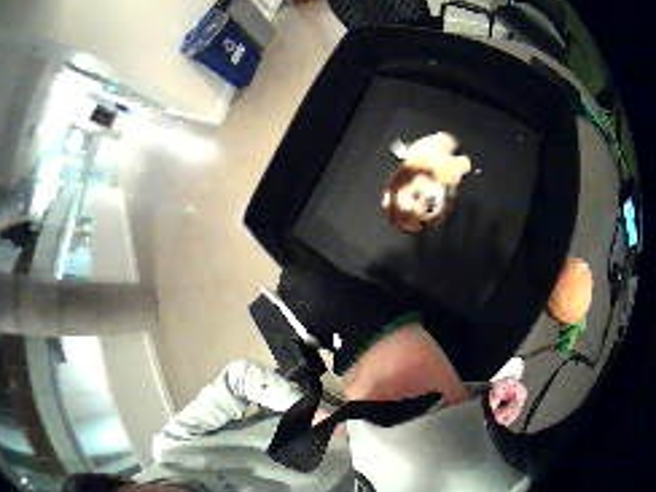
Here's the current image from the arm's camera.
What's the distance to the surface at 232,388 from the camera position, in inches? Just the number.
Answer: 17.5
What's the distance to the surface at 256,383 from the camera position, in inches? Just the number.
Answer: 18.1
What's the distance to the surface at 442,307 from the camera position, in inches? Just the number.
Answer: 10.7
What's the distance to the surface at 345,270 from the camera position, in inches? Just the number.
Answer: 13.5
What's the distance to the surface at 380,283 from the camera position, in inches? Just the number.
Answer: 12.4
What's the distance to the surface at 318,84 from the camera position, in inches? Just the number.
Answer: 10.4
